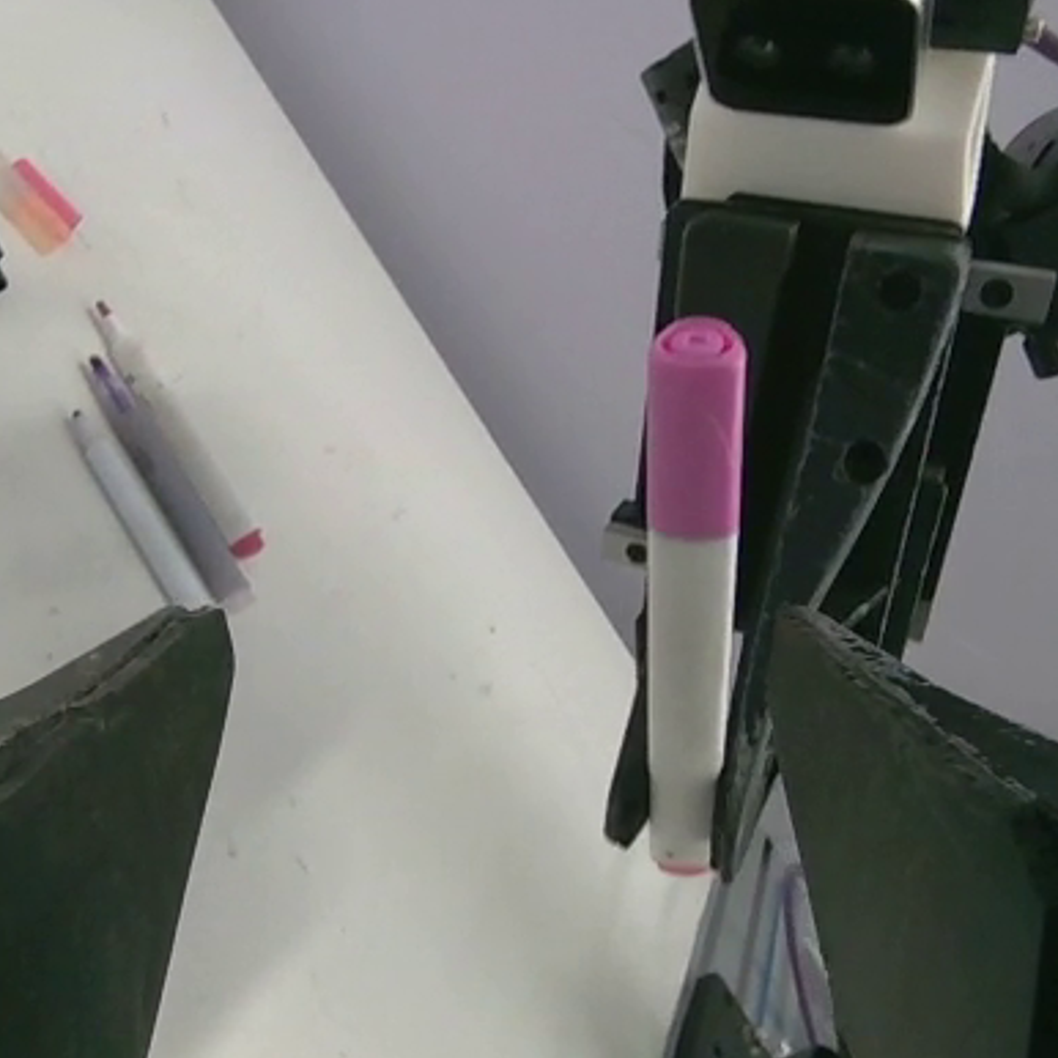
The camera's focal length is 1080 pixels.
the pink cap at pixel (694, 357) physical width: 1.2 centimeters
depth to the pink cap at pixel (694, 357): 13.7 centimeters
